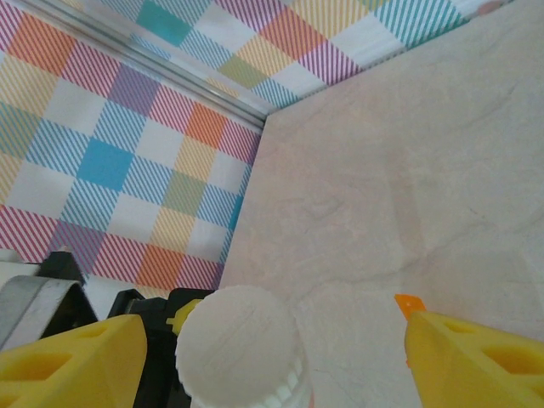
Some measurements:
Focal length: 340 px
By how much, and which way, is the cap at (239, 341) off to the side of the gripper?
Left by 1.1cm.
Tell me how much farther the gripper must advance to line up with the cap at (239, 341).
1.0cm.
